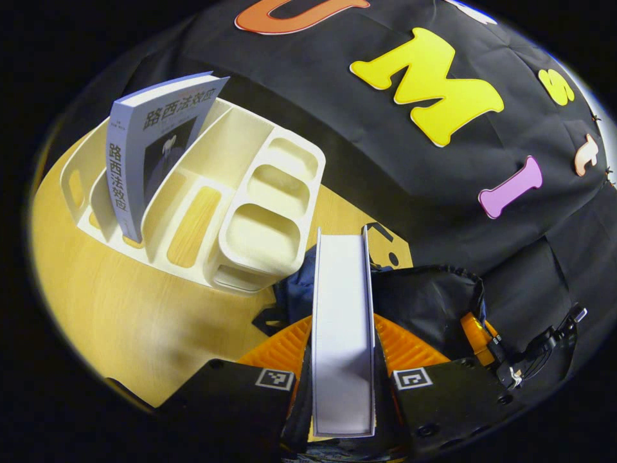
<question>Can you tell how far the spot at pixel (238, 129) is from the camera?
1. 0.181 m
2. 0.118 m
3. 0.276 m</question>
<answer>3</answer>
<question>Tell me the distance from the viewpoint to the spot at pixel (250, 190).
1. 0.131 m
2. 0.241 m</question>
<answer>2</answer>
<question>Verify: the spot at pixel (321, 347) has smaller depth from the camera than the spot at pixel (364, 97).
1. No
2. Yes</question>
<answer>2</answer>
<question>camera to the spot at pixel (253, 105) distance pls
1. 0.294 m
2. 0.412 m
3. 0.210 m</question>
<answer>2</answer>
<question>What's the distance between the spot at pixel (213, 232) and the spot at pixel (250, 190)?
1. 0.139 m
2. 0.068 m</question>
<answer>1</answer>
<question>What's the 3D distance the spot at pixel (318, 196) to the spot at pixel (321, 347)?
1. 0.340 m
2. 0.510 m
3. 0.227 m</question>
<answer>2</answer>
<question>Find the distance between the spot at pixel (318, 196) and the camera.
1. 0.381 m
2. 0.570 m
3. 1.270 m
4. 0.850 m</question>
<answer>2</answer>
